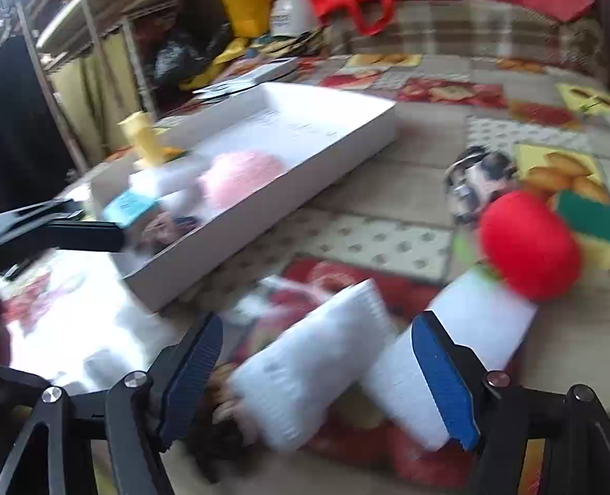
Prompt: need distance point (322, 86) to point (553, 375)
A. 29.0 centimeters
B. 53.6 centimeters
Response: B

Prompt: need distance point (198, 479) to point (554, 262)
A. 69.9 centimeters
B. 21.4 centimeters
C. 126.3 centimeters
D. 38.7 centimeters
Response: B

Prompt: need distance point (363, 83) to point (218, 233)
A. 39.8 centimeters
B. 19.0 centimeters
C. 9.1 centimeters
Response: A

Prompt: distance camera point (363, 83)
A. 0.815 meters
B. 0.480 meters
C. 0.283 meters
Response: B

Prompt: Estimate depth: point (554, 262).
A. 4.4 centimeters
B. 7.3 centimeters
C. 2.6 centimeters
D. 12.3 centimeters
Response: D

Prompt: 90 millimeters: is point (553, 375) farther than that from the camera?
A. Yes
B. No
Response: A

